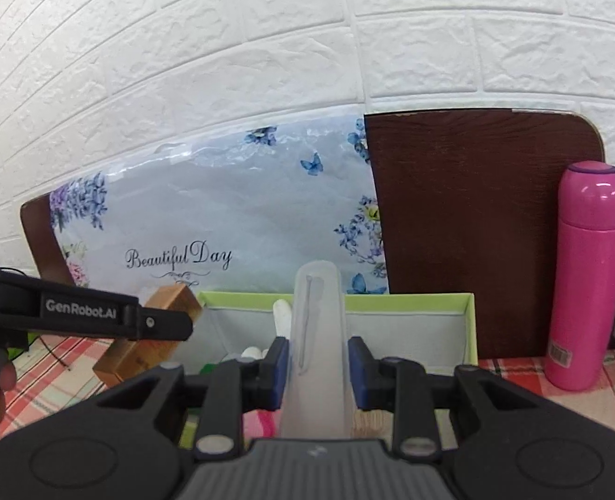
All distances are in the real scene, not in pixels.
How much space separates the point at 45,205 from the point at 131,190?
0.787 feet

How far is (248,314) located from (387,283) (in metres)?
0.148

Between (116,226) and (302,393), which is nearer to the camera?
(302,393)

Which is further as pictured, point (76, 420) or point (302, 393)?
point (302, 393)

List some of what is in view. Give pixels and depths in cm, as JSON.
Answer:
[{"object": "translucent case", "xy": [318, 332], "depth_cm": 13.5}]

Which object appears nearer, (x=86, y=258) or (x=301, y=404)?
(x=301, y=404)

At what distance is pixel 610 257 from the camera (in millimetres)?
189

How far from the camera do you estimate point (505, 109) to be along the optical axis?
232 millimetres

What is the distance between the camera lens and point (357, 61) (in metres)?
0.270

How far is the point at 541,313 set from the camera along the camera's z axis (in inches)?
11.23

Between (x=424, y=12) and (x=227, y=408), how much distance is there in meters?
0.312

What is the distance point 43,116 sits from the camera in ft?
1.325

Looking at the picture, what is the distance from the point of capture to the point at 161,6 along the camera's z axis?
28.9cm

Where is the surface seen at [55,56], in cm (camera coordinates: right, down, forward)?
(-37.7, -29.1, 35.3)

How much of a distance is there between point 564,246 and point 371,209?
0.560ft

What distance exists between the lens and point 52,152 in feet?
1.395

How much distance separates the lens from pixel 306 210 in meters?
0.316

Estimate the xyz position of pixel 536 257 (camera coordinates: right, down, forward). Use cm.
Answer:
(20.8, 0.5, 26.7)
